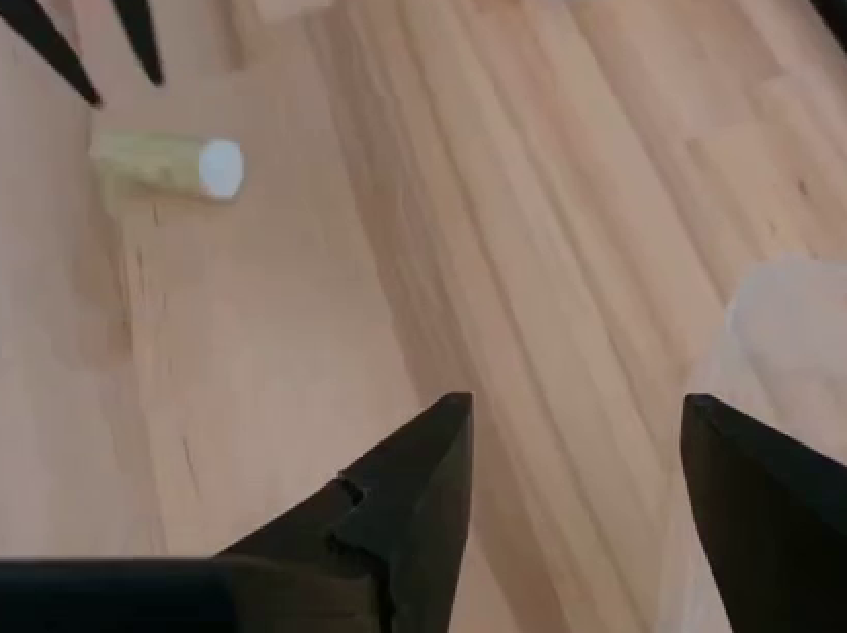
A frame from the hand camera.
Along its longest axis, the pale bottle seen at [169, 164] measures 7.3 centimeters.
